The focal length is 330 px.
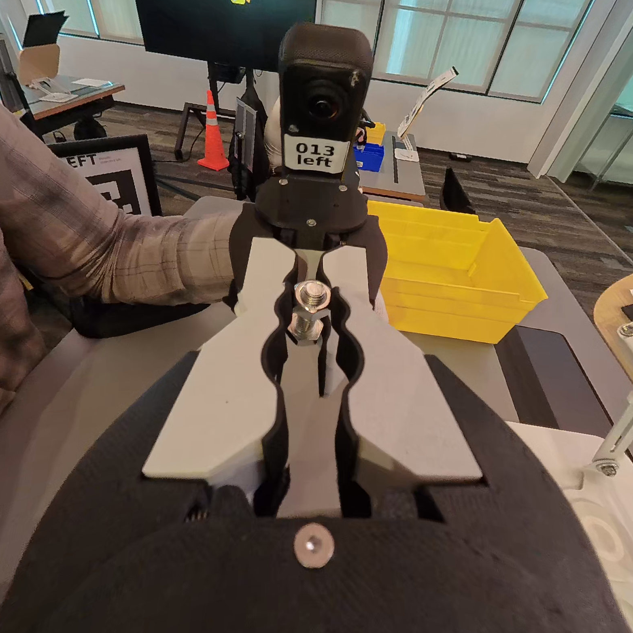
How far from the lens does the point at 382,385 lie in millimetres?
84

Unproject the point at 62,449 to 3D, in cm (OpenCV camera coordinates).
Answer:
(-24.8, 13.0, 31.2)

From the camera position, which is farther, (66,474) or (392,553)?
(66,474)

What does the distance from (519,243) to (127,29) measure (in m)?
5.560

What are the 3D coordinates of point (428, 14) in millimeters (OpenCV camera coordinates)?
(1332, -3570, 3942)

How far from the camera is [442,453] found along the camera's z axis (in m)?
0.067

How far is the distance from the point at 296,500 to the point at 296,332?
221 millimetres

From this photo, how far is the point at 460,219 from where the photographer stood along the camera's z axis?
0.555 meters

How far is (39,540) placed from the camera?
0.170 ft

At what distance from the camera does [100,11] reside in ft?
14.049

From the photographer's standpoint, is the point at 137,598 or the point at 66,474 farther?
the point at 66,474

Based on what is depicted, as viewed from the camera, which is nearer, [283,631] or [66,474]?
[283,631]

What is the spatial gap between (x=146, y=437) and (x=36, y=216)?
37.8cm

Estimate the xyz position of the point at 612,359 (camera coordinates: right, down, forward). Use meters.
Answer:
(0.439, 0.064, 0.488)

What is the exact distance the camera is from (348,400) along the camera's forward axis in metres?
0.079

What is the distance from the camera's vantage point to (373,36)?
4.071m

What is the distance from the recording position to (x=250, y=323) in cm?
10.6

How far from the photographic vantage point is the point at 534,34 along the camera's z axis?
3.916 m

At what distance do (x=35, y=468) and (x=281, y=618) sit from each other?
0.376m

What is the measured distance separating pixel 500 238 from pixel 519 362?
199mm

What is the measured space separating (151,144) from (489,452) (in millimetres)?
4880
